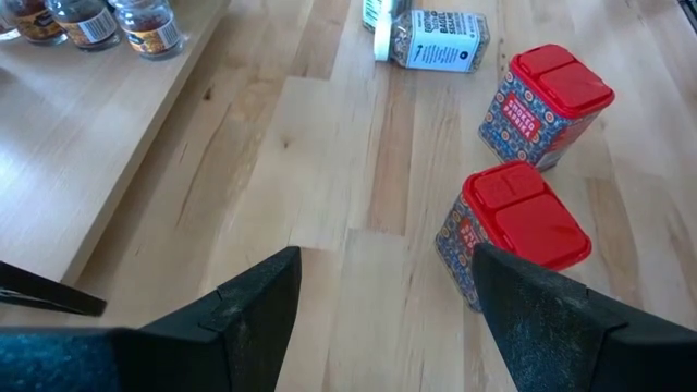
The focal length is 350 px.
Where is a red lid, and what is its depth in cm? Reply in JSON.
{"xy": [526, 219], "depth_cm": 19.0}
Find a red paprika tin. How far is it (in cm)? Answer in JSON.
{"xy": [552, 96], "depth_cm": 24.1}
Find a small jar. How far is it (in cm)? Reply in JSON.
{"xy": [83, 16], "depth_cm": 28.4}
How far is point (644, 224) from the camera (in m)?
0.282
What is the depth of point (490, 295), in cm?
9.4
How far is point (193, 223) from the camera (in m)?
0.274
